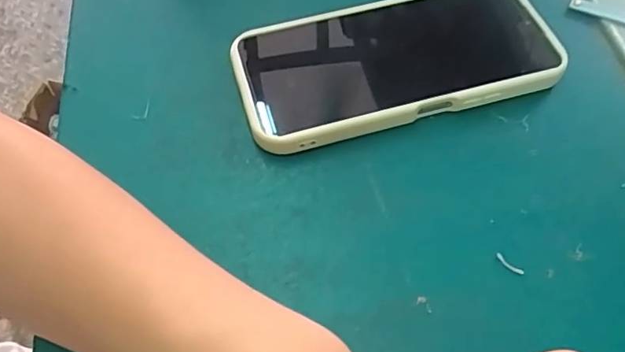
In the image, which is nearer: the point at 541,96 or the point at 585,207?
the point at 585,207

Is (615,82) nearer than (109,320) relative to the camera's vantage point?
No

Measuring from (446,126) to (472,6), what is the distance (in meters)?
0.082

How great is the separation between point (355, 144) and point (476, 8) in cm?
11.3

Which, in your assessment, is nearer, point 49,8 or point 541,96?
point 541,96

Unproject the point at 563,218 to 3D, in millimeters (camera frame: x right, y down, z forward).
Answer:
(112, 19, 239)

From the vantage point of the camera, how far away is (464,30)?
0.984 feet

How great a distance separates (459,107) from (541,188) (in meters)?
0.056

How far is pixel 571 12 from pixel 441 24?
7.9 cm

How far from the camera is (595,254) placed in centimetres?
22.9

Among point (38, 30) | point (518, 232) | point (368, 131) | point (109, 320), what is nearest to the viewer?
point (109, 320)

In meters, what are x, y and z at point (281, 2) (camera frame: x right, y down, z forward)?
(-0.021, -0.118, 0.372)

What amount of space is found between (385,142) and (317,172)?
0.038m

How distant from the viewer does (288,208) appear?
243 mm

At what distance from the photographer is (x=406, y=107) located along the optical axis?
0.260 meters

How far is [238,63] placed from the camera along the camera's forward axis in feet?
0.944

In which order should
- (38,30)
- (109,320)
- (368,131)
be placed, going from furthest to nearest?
(38,30) > (368,131) > (109,320)

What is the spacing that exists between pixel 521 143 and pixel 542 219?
0.043m

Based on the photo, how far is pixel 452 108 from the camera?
27.0 cm

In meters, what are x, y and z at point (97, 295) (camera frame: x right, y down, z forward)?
(-0.069, 0.038, 0.168)

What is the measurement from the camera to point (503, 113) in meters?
0.274

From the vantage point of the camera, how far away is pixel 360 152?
10.40 inches

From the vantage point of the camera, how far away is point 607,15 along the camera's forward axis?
30.8 cm
